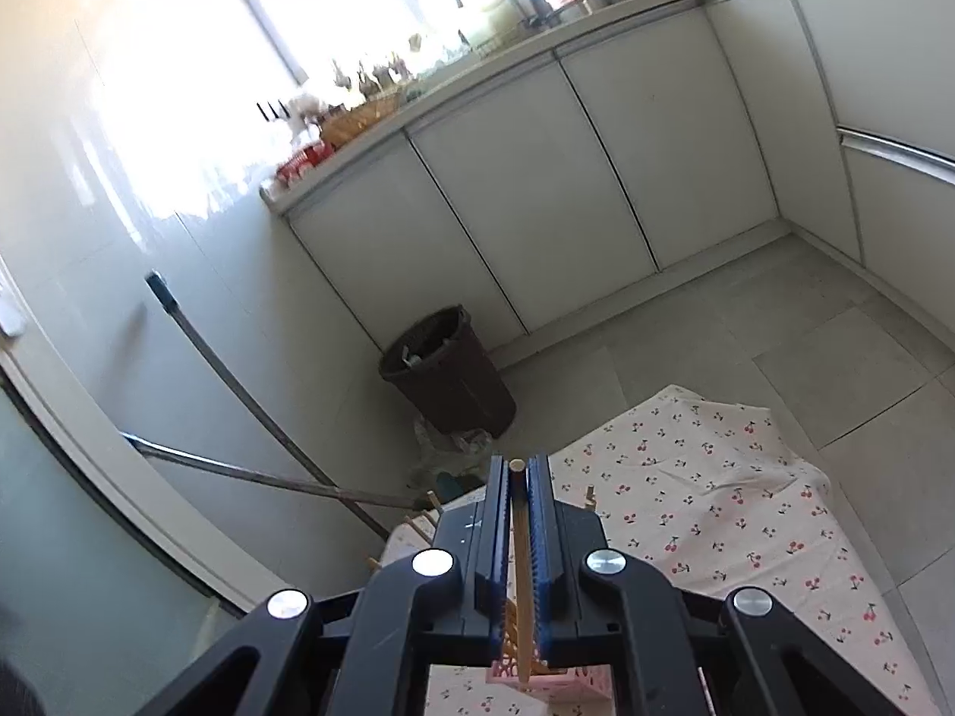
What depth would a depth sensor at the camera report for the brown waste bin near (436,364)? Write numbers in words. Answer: One hundred two centimetres.
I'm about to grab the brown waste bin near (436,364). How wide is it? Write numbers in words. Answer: Twenty-two centimetres.
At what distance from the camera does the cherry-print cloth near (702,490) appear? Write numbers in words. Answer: Forty-six centimetres.
